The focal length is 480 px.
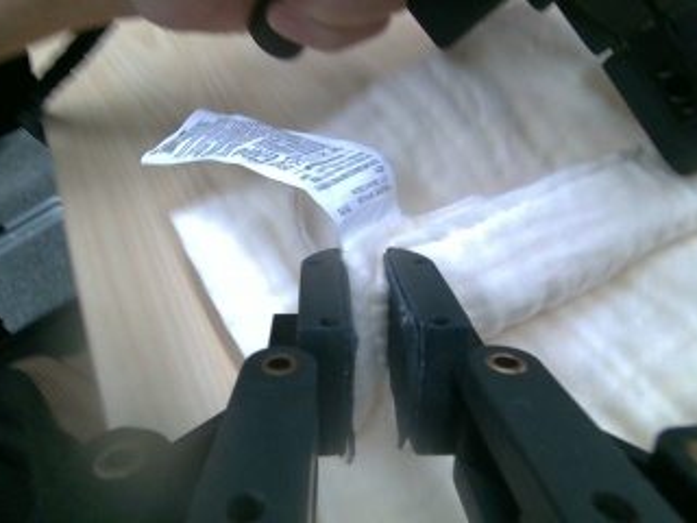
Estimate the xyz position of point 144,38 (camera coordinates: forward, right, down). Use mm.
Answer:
(274, -122, -133)

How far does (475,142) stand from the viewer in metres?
0.18

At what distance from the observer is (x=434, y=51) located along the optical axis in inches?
8.26

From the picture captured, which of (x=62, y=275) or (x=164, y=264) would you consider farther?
(x=62, y=275)

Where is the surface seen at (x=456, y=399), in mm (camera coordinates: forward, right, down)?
(74, 17, 21)

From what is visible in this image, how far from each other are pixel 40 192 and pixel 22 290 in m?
0.33

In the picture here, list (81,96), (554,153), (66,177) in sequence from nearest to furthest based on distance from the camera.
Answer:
(554,153), (66,177), (81,96)

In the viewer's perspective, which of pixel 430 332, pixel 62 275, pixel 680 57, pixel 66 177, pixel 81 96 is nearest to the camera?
pixel 430 332

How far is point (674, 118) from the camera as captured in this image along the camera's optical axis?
0.13 metres

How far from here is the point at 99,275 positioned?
181mm

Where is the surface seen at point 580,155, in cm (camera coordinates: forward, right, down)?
(16.4, 7.8, -3.6)

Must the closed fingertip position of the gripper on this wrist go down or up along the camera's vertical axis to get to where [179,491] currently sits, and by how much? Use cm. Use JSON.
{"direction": "down", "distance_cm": 2.0}

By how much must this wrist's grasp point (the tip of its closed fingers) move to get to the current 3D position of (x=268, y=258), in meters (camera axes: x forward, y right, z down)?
(0.053, -0.030, -0.008)

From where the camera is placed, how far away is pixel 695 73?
0.12 meters

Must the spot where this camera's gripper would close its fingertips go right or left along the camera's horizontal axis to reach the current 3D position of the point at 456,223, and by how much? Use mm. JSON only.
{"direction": "right", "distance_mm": 30}

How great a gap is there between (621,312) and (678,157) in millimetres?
44

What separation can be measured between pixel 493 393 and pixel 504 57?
17.6 centimetres

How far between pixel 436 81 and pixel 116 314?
0.515 ft

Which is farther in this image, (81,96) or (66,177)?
(81,96)

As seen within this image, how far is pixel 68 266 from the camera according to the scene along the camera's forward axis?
109.0 centimetres

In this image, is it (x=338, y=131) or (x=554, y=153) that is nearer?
(x=554, y=153)

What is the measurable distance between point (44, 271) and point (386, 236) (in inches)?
48.04

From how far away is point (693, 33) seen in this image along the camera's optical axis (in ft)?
0.37

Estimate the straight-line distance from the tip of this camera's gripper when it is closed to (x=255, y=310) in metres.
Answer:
0.05

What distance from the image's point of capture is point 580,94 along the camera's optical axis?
0.18 metres

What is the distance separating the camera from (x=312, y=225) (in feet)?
0.52
